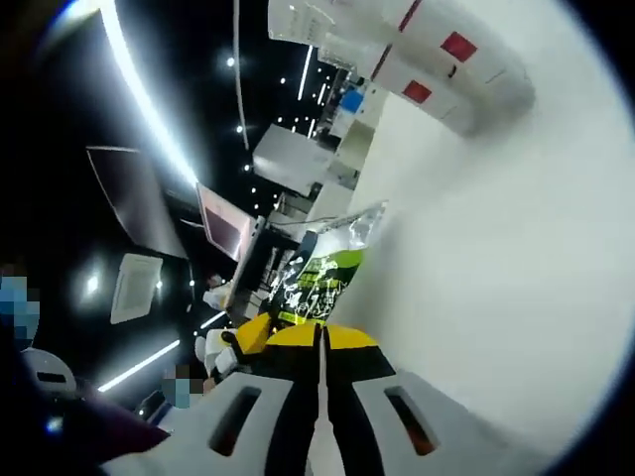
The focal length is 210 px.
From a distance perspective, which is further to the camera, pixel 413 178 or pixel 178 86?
pixel 178 86

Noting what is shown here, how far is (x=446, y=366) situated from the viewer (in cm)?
7.2

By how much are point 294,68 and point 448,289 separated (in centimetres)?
550.7

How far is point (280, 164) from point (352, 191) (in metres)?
2.882

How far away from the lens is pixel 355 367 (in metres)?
0.069

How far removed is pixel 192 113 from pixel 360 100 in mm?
2352

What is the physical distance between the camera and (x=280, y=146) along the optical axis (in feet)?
14.684

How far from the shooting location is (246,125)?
12.346 ft

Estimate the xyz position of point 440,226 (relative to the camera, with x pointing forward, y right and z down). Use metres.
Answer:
(0.128, 0.082, -0.004)

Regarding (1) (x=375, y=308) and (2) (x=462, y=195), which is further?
(1) (x=375, y=308)

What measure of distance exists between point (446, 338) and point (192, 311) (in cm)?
565.9

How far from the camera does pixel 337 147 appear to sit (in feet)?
11.070

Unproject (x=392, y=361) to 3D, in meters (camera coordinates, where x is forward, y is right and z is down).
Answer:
(0.112, 0.046, 0.083)

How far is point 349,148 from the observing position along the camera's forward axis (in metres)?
3.248

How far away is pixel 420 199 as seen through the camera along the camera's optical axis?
0.170 m

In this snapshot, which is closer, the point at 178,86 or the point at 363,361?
the point at 363,361

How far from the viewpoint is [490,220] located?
8.3 centimetres
